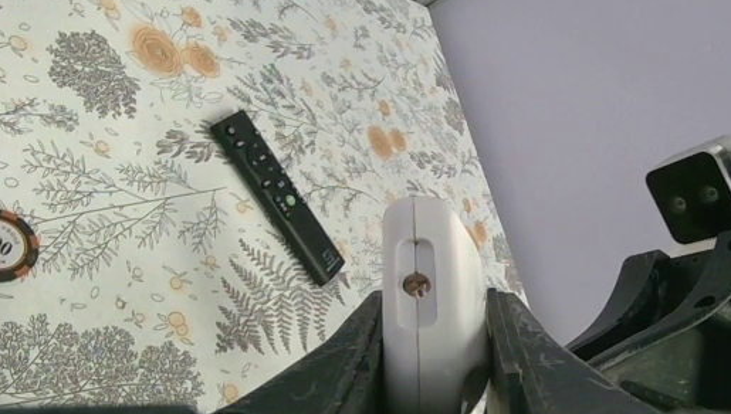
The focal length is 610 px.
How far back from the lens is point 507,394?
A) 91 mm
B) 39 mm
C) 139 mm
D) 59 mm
A

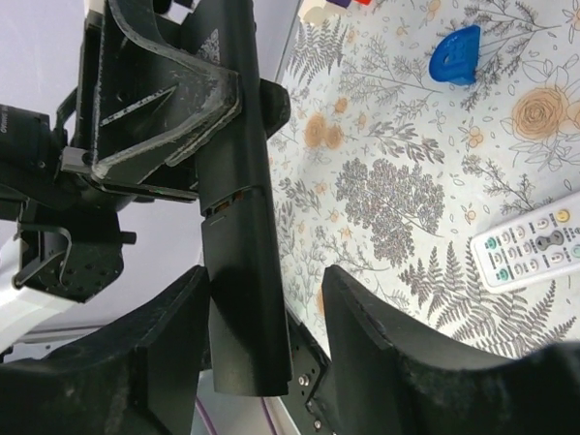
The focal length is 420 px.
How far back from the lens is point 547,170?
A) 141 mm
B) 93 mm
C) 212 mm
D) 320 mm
D

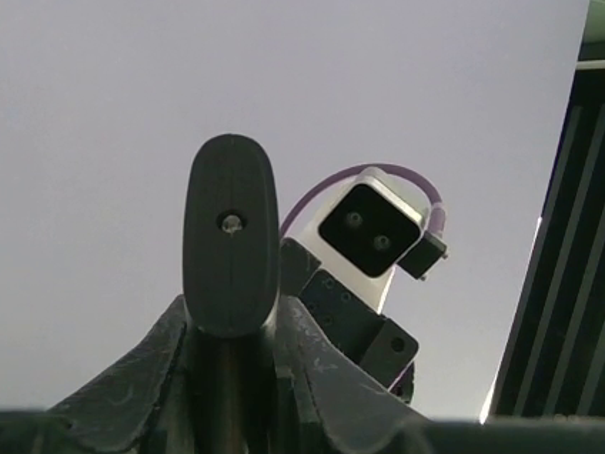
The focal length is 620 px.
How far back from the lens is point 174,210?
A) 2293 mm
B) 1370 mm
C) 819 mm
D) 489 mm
C

